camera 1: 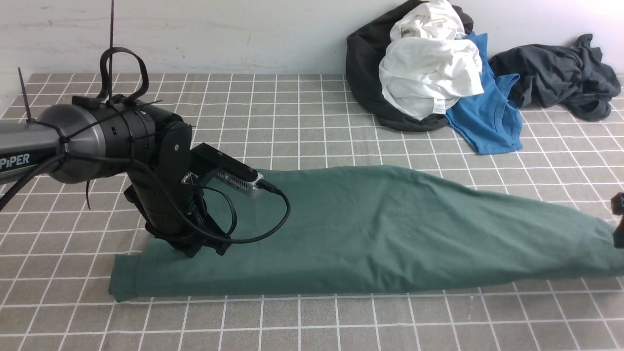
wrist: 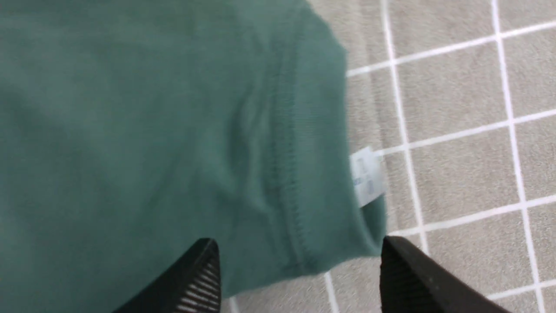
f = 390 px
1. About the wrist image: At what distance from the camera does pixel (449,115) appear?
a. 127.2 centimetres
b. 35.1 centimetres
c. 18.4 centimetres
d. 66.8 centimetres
c. 18.4 centimetres
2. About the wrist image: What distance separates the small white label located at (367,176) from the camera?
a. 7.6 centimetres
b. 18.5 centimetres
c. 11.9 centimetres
b. 18.5 centimetres
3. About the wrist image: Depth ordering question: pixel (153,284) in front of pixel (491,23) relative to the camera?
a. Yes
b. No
a. Yes
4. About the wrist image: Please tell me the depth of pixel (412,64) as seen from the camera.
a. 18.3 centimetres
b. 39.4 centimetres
a. 18.3 centimetres
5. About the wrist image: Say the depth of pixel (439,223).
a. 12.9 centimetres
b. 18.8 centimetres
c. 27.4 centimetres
b. 18.8 centimetres
